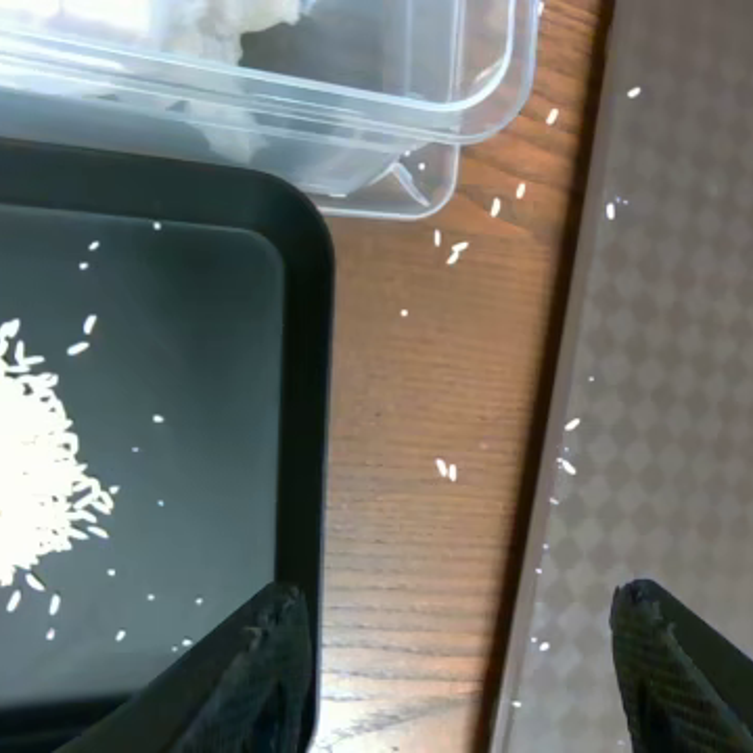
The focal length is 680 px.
Which way, and how far, should the hand shift sideways to be centered on the black tray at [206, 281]? left by 3.2 in
What's the remaining forward stroke to the black tray? 5.7 in
